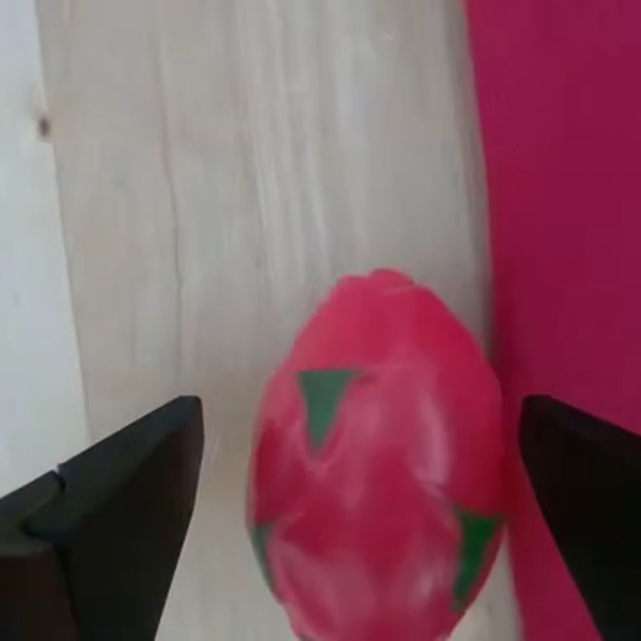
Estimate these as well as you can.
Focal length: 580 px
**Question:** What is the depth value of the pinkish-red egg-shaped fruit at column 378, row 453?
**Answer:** 0.089 m.

